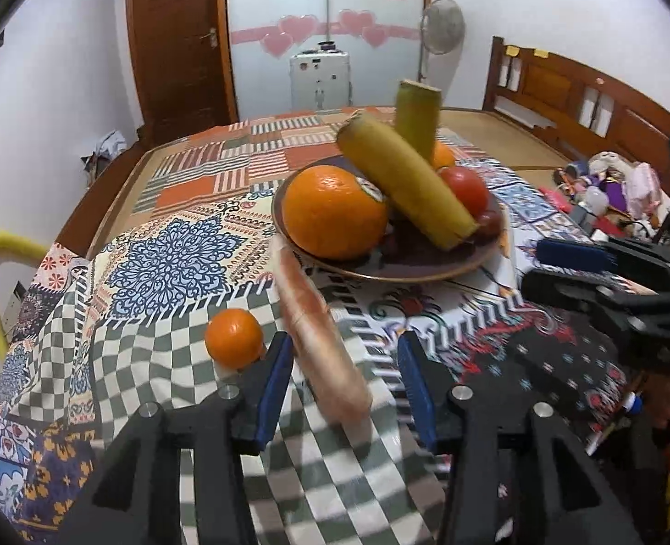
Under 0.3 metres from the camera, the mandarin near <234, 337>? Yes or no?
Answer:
Yes
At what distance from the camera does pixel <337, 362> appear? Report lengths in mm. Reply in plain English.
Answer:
The z-distance from the camera to pixel <337, 362> is 120 millimetres.
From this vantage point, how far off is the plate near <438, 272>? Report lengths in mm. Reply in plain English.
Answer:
The plate near <438, 272> sits 163 millimetres from the camera.
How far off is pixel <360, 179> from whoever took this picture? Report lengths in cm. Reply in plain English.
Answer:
Looking through the camera, pixel <360, 179> is about 15.8 centimetres away.
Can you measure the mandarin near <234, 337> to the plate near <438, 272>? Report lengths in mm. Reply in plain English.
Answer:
The direct distance between the mandarin near <234, 337> and the plate near <438, 272> works out to 122 millimetres.
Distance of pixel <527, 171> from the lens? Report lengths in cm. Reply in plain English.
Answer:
Pixel <527, 171> sits 76.0 centimetres from the camera.
